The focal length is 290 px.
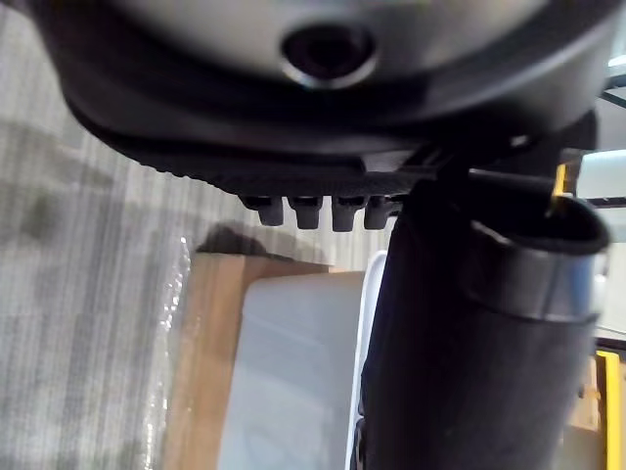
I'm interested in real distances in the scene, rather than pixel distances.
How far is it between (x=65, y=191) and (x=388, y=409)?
0.72 meters

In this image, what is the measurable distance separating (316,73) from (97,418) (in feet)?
2.68

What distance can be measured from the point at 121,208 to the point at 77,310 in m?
0.22

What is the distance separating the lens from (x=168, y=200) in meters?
0.71

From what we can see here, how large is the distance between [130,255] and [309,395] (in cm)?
49.6

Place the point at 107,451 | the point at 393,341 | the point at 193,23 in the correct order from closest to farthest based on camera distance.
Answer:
1. the point at 193,23
2. the point at 393,341
3. the point at 107,451

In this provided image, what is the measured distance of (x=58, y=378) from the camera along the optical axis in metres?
0.55

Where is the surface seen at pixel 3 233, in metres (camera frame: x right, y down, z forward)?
(-0.545, -0.029, 0.482)

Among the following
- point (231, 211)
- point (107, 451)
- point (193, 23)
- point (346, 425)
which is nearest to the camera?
point (193, 23)

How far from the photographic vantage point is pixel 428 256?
0.05 m

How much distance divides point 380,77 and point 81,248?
28.43 inches

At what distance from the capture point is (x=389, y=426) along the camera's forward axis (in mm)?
60

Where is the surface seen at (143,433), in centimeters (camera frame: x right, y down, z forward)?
(-42.3, 42.1, 67.2)

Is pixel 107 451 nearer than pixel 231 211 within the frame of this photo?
Yes

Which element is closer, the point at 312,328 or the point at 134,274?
the point at 312,328

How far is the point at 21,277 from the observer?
0.50 m

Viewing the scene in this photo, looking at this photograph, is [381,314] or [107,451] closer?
[381,314]

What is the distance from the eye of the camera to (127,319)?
2.112 feet

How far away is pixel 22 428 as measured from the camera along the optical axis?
1.639ft

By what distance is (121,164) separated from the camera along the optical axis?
0.63m

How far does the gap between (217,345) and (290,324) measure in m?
0.25

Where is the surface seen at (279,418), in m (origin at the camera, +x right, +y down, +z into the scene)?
(-0.082, 0.293, 0.510)

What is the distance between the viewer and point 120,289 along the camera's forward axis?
631mm
